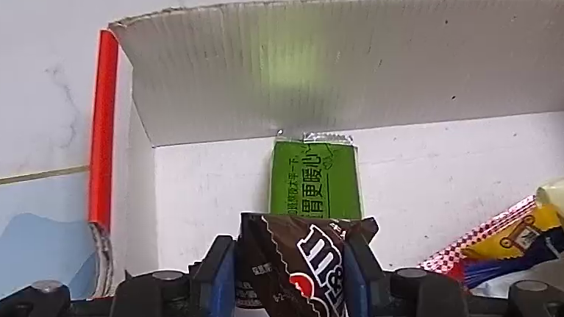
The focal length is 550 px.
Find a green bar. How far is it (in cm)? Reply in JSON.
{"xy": [313, 176], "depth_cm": 29.0}
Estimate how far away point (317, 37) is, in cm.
26.5
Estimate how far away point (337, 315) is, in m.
0.13
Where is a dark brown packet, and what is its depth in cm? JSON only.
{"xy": [288, 259], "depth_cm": 13.2}
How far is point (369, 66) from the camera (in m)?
0.29
